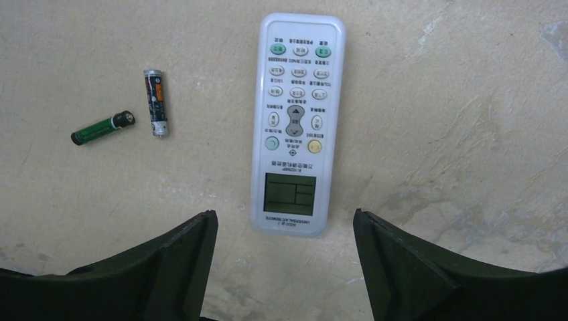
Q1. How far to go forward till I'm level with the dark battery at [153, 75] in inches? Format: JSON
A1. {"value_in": 3.3}

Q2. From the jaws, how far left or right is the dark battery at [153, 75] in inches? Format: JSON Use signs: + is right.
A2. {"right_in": -3.3}

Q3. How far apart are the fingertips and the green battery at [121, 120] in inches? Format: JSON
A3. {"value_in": 5.0}

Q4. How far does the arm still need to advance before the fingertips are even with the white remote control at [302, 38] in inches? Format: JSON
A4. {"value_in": 3.1}

